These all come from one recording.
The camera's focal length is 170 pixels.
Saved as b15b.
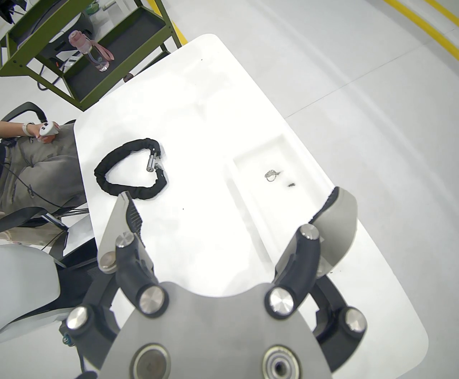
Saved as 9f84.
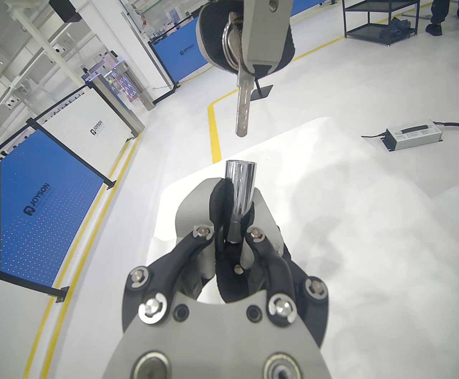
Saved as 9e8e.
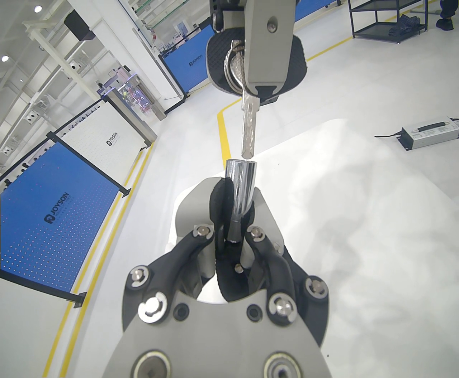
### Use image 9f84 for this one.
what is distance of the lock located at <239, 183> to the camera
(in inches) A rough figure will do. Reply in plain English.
The estimated depth of the lock located at <239, 183> from the camera is 4 in.

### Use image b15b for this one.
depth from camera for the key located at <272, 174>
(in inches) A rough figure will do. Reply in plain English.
The camera depth at the key located at <272, 174> is 15 in.

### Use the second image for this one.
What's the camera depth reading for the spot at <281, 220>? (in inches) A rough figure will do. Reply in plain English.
The distance from the camera to the spot at <281, 220> is 14 in.

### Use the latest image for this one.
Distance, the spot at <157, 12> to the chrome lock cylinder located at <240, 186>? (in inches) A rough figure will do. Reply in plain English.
The 3D distance between the spot at <157, 12> and the chrome lock cylinder located at <240, 186> comes to 234 in.

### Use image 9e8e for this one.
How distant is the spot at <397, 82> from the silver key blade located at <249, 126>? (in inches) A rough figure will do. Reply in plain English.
The silver key blade located at <249, 126> and the spot at <397, 82> sit about 80 in from each other.

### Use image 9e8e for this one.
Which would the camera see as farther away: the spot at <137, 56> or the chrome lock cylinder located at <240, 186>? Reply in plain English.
Between the chrome lock cylinder located at <240, 186> and the spot at <137, 56>, the one that lies farther from the camera is the spot at <137, 56>.

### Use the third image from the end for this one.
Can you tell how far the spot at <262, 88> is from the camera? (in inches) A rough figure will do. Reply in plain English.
Seen from the camera, the spot at <262, 88> lies at a depth of 43 in.

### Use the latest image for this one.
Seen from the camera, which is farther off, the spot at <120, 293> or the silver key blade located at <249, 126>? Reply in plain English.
Of the pair the spot at <120, 293> and the silver key blade located at <249, 126>, the one farther out is the spot at <120, 293>.

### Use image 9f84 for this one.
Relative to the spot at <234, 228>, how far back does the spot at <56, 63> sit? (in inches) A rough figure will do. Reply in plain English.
Relative to the spot at <234, 228>, the spot at <56, 63> is further back by 139 in.

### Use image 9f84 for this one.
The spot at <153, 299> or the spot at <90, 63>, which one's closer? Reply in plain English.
Between the spot at <90, 63> and the spot at <153, 299>, the one more in the foreground is the spot at <153, 299>.

